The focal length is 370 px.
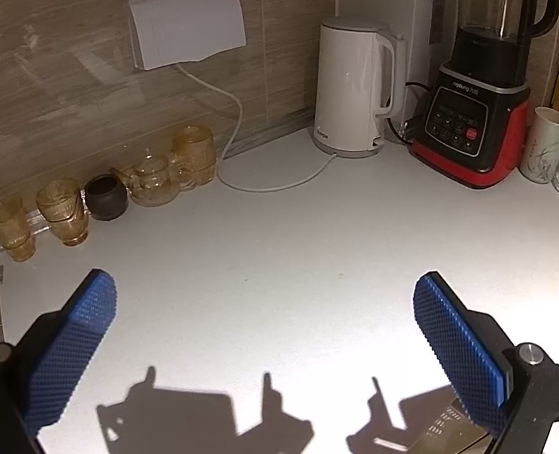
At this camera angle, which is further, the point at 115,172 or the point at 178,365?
the point at 115,172

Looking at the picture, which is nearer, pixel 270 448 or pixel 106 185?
pixel 270 448

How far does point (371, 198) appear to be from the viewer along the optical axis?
1.986 ft

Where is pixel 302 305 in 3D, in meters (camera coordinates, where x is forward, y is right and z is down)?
(0.448, 0.028, 0.097)

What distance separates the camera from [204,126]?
0.627 m

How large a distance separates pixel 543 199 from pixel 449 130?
242 millimetres

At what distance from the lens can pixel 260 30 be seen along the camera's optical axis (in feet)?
2.038

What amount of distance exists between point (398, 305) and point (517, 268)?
0.208 m

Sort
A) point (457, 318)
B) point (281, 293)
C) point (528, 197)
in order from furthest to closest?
point (528, 197) → point (281, 293) → point (457, 318)

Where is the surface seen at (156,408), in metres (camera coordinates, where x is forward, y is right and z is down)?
(0.340, -0.126, 0.196)

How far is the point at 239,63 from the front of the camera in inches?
24.97

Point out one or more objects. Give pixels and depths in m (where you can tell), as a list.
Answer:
- white kettle (355, 87): 0.616 m
- wall stand amber glasses (62, 207)
- red-based blender (487, 75): 0.529 m
- cup (544, 147): 0.570 m

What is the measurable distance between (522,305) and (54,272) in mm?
666

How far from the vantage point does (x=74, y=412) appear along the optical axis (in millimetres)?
322

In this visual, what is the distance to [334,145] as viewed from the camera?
701mm

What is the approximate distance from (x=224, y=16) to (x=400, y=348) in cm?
54.5

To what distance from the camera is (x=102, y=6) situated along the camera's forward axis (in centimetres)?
42.2

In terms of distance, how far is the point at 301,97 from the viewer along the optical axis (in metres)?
0.780
